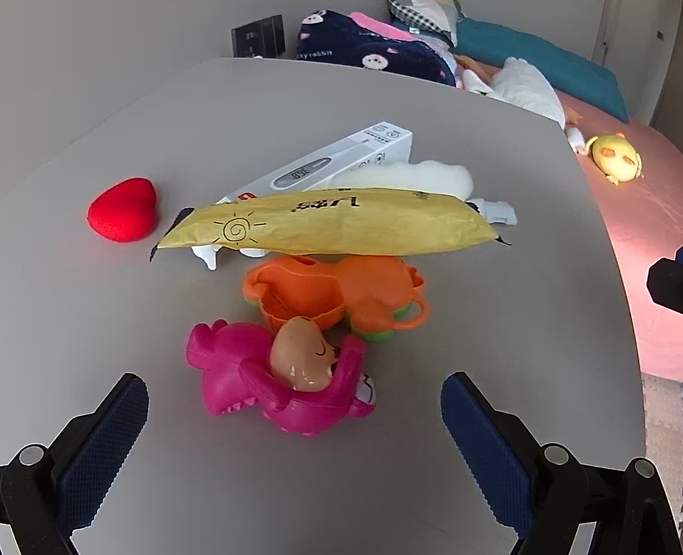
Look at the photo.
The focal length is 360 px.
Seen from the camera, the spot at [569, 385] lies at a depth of 6.0 inches.
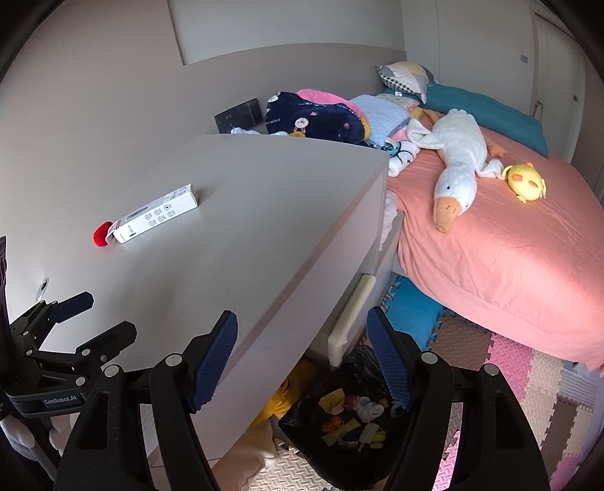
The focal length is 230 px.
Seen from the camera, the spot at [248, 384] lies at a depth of 7.8 inches.
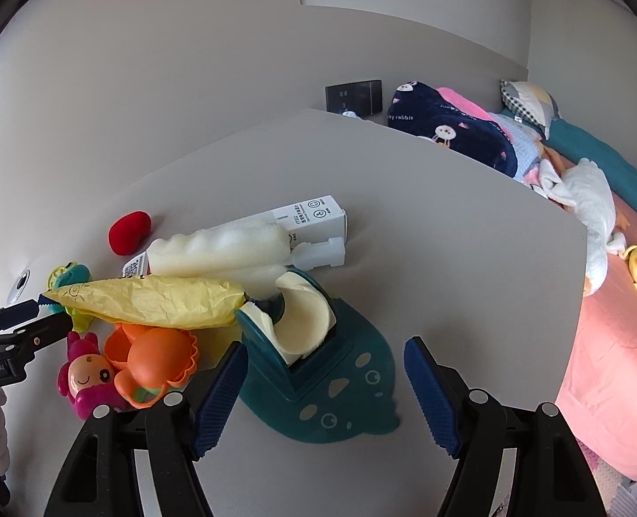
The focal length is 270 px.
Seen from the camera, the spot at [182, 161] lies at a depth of 13.4 inches.
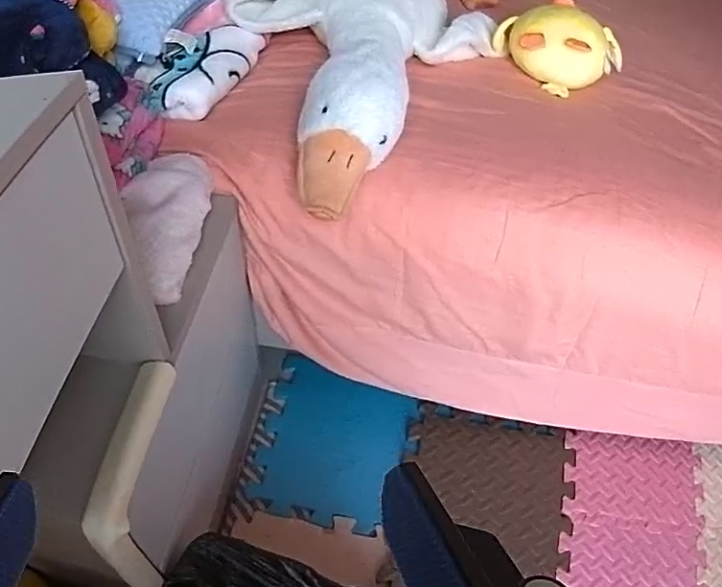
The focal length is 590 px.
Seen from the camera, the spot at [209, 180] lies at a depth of 28.5 inches.
